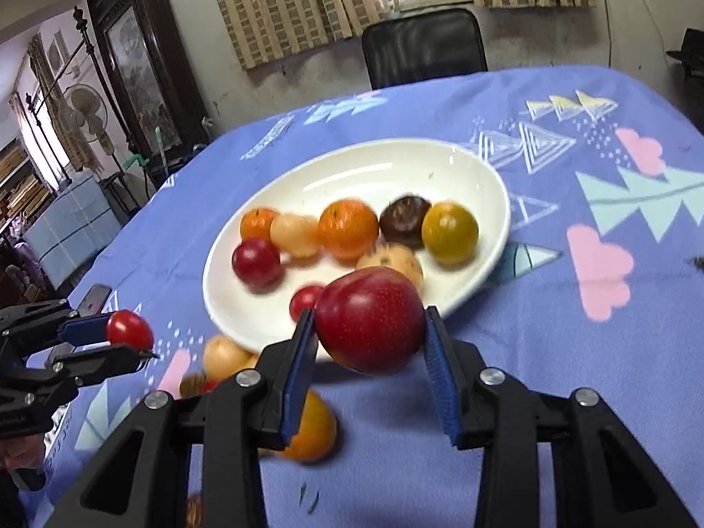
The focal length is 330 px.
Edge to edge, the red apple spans 38 mm.
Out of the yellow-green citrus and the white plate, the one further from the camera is the white plate.
